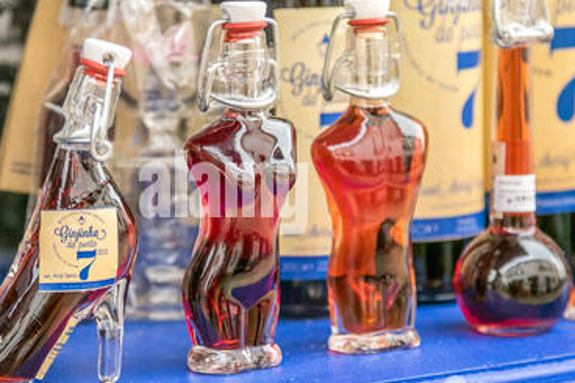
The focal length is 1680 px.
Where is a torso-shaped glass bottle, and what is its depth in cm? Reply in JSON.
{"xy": [239, 199], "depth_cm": 87.9}
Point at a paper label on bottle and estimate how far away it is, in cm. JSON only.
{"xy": [307, 124], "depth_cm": 100.6}
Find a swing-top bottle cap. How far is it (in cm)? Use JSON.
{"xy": [367, 7], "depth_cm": 89.7}
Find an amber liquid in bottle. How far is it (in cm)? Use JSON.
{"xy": [511, 241], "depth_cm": 95.7}
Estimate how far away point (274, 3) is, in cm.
99.5
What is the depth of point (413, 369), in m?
0.889
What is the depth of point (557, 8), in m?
1.037
